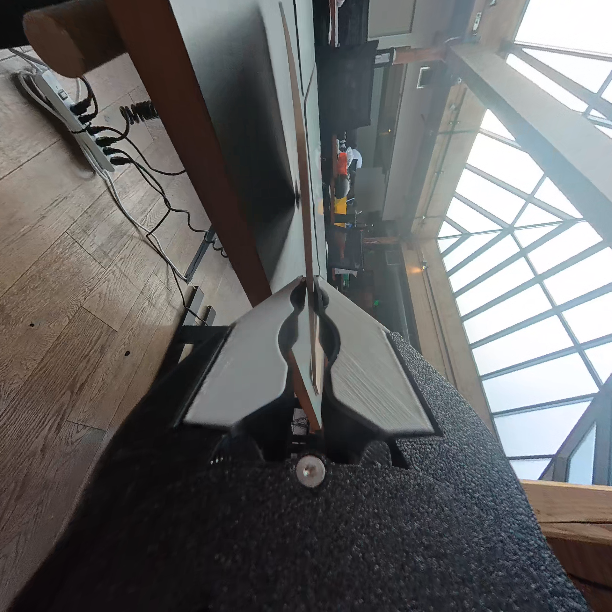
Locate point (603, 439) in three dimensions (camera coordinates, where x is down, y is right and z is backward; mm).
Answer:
(2031, 4520, -3901)

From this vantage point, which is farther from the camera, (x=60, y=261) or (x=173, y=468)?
(x=60, y=261)

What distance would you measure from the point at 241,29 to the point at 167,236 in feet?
3.861

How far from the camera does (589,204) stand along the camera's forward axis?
2.179 m

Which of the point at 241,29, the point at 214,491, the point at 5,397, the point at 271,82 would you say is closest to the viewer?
the point at 214,491

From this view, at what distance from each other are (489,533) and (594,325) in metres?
6.845

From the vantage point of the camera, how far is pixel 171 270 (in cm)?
122.6

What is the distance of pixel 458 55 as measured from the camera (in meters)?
4.703

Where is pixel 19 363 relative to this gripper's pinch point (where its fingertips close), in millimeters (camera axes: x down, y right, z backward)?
(160, -724, -495)

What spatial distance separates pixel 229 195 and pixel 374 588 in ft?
0.686

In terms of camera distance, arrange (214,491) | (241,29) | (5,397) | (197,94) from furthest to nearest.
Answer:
(5,397) → (241,29) → (197,94) → (214,491)

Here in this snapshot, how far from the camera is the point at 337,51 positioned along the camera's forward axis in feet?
4.738

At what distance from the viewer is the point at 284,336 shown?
0.100 m

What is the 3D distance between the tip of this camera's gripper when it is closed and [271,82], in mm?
262

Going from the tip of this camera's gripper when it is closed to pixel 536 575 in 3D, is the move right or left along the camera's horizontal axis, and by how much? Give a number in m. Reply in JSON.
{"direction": "right", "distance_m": 0.037}

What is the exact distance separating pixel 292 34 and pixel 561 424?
6690 millimetres

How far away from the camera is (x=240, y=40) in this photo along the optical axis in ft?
0.633

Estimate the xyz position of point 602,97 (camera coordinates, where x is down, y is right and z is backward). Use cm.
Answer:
(-255.6, 363.5, -315.0)

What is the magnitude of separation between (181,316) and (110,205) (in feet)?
1.888

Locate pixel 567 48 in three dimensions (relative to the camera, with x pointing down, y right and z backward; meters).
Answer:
(-4.527, 4.605, -4.516)

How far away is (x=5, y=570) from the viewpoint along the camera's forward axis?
0.623 metres

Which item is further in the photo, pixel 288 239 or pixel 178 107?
pixel 288 239

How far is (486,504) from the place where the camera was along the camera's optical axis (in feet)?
0.166

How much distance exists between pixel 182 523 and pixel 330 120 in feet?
6.990

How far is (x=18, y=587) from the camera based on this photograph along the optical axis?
0.648 metres

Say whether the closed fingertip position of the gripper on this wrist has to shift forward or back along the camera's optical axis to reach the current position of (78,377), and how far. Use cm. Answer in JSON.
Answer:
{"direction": "forward", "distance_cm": 64.2}
